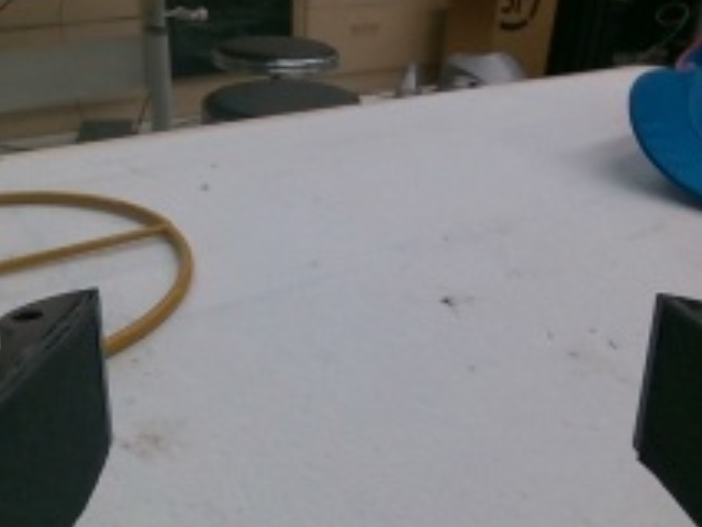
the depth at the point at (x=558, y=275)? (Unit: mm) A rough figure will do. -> 298 mm
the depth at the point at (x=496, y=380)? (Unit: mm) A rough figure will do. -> 229 mm
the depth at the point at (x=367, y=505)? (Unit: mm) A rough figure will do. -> 177 mm
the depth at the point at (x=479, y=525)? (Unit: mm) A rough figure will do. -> 174 mm
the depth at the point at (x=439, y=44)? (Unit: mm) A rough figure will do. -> 3416 mm
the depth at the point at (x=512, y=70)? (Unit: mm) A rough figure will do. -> 2609 mm
